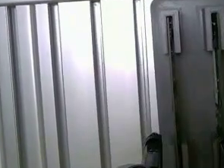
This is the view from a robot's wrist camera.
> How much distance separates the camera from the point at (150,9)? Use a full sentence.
The point at (150,9) lies at roughly 257 mm from the camera.
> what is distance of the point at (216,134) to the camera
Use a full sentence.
From where the picture was taken, the point at (216,134) is about 254 mm away.
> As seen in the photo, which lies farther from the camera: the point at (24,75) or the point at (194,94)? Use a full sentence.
From the camera's viewpoint, the farther of the point at (24,75) and the point at (194,94) is the point at (24,75).
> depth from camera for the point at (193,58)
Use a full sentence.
The range from the camera to the point at (193,58) is 250 mm.
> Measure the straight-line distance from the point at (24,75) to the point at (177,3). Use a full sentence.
The direct distance between the point at (24,75) and the point at (177,3) works out to 155 mm.
